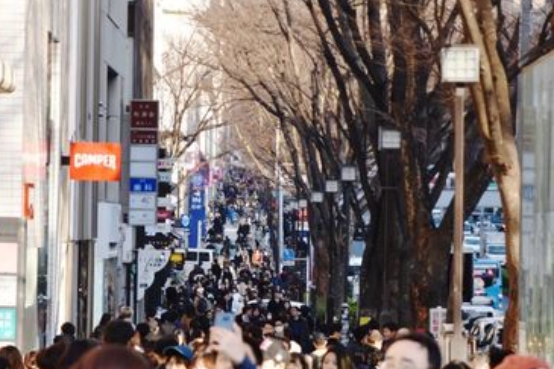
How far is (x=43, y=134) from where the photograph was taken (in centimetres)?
3183

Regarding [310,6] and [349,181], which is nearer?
[310,6]

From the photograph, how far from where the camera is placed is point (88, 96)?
40958 millimetres

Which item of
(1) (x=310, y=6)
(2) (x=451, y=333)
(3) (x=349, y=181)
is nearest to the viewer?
(2) (x=451, y=333)

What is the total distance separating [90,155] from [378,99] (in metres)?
5.57

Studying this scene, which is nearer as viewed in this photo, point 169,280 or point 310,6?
point 310,6

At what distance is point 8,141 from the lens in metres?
28.6

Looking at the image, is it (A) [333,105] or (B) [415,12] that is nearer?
(B) [415,12]

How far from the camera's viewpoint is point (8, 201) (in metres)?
28.5

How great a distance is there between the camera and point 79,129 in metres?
39.2

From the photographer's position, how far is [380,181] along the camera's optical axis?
35.3 metres

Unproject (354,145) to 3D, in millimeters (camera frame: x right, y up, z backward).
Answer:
(1425, 727, -36329)

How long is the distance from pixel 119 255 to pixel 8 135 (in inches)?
816

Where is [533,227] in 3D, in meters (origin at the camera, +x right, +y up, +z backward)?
(1.97, -0.33, -15.16)

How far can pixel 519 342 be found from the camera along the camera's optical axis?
54.3 feet

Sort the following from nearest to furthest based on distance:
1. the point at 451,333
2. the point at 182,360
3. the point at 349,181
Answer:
the point at 182,360 → the point at 451,333 → the point at 349,181

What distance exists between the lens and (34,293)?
30.4 m

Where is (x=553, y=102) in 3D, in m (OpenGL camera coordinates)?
(1.91, 0.57, -13.66)

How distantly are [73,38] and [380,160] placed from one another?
695 cm

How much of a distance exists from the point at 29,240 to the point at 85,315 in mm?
10548

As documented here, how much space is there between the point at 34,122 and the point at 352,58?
16.5 ft

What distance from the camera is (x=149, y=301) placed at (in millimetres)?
62348

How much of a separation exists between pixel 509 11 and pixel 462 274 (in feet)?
66.9
